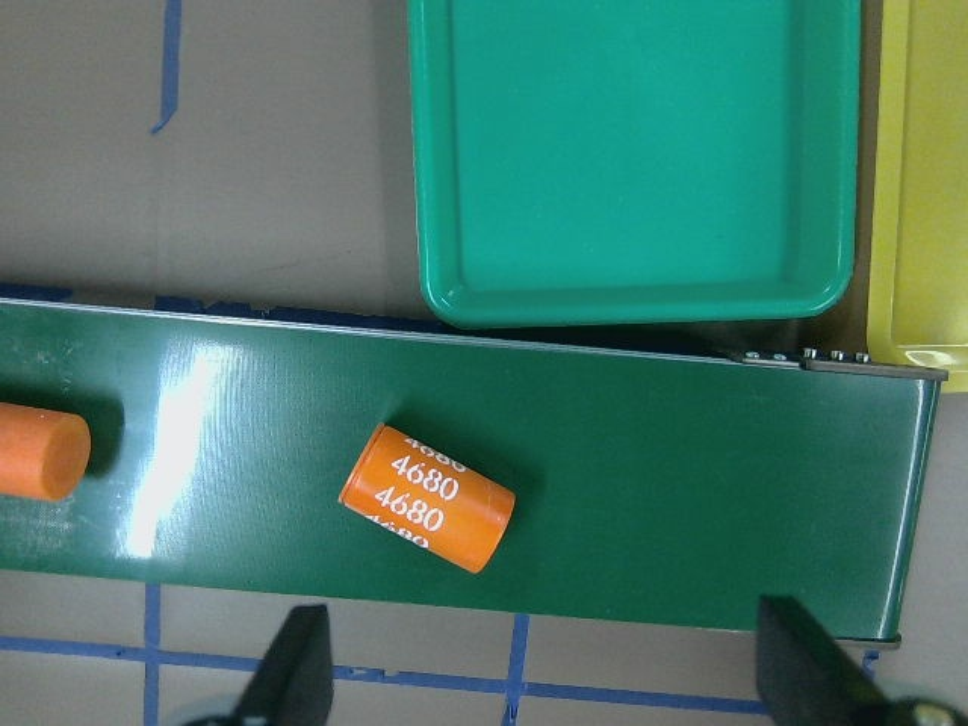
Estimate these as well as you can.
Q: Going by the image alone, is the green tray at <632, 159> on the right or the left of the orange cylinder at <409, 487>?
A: right
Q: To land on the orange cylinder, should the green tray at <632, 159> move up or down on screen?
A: down
